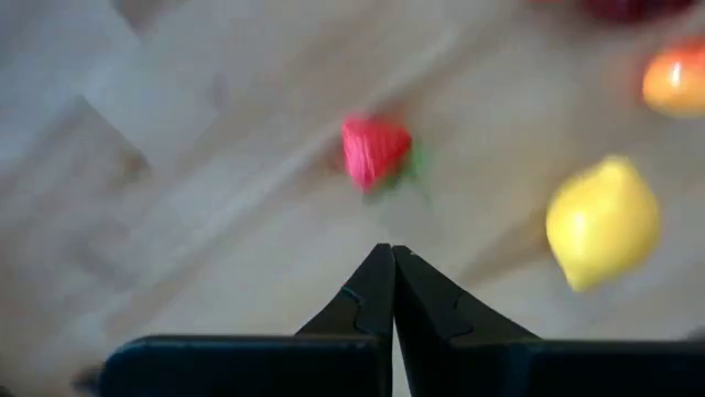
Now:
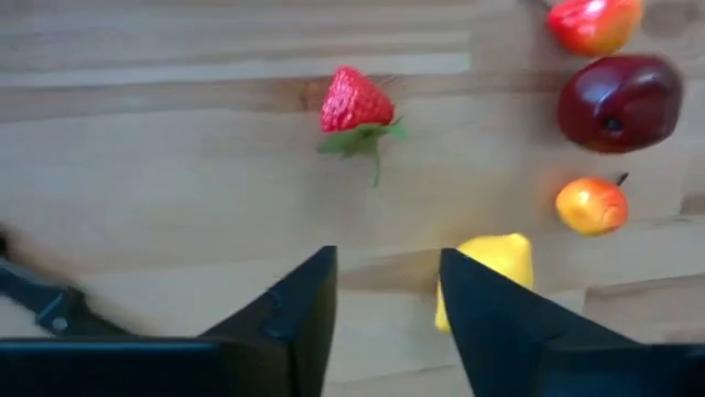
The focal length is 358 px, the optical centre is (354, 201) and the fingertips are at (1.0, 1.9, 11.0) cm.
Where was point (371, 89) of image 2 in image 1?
[378, 128]
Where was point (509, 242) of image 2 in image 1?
[599, 180]
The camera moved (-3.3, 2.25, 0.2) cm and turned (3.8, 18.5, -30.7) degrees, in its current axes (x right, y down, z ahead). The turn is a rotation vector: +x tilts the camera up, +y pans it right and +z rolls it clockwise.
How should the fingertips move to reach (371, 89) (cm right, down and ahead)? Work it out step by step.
Match in image 1: (378, 128)
Lens distortion: small
Without the rotation = (378, 128) rotated by (-3.8, -18.5, 30.7) degrees = (295, 143)
Shift in x = 295 - 371 = -76 px
Pixels from centre = 295 - 354 = -59 px
Depth = (focal length * move right - pixels from centre * move ahead) / shift = (358 * (-3.3) - (-59) * 0.2) / (-76) = (-1181.4 - (-11.8)) / (-76) = -1169.6 / (-76) = 15.4 cm
Right of the camera = (x - centre x) * depth / focal length = (371 - 354) * 15.4 / 358 = 0.7 cm
Down from the camera = (y - centre y) * depth / focal length = (89 - 201) * 15.4 / 358 = -4.8 cm
Offset = (right, down, depth) - fingertips = (0.7, -4.8, 15.4) - (1.0, 1.9, 11.0) = (-0.3, -6.7, 4.4) cm
Between the fingers? no
